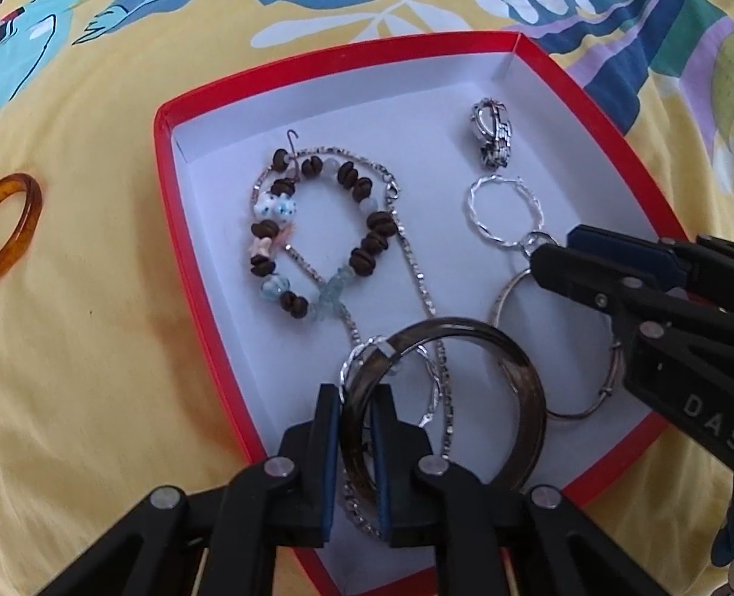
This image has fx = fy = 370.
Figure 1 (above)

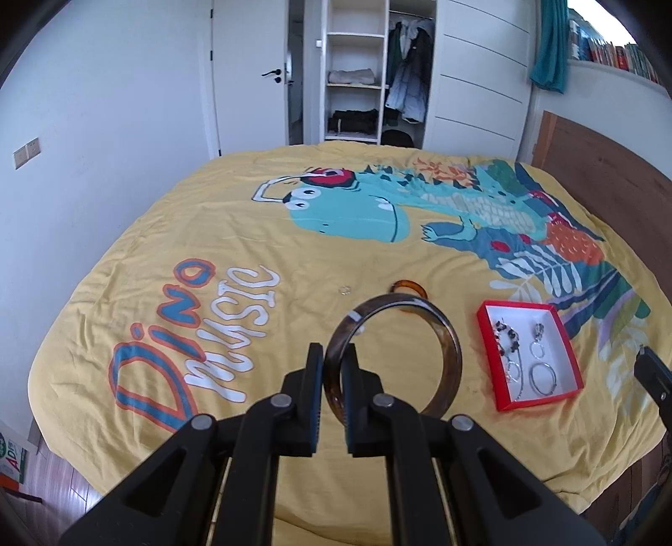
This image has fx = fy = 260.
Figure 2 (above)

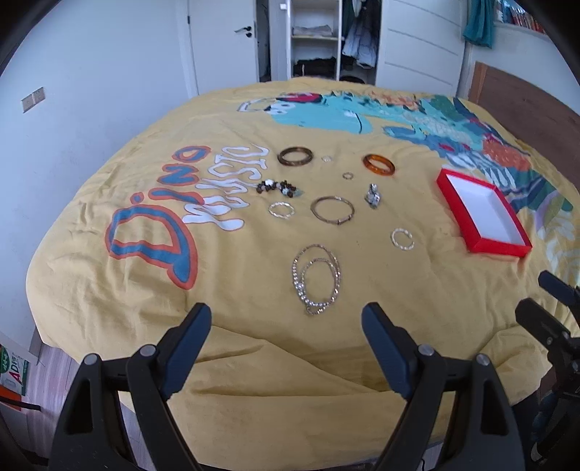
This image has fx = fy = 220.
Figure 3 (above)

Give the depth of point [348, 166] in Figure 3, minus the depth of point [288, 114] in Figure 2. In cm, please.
-113.5 cm

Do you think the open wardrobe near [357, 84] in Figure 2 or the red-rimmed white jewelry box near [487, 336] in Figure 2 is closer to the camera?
the red-rimmed white jewelry box

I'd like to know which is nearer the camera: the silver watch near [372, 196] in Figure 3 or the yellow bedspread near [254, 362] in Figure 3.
the yellow bedspread

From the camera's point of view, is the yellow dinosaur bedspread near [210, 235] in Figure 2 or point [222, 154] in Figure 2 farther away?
point [222, 154] in Figure 2

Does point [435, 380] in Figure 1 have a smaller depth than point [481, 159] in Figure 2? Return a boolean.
true

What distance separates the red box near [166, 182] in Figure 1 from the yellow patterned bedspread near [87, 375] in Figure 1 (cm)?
8.7 cm

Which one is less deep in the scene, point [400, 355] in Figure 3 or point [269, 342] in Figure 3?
point [400, 355] in Figure 3

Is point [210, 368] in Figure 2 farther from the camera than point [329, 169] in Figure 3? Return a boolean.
false

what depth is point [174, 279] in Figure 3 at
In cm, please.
25.6 cm

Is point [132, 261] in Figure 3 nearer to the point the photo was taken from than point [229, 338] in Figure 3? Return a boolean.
false

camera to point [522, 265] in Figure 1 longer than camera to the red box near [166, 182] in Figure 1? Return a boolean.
true

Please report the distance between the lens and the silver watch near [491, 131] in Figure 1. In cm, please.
17.0 cm

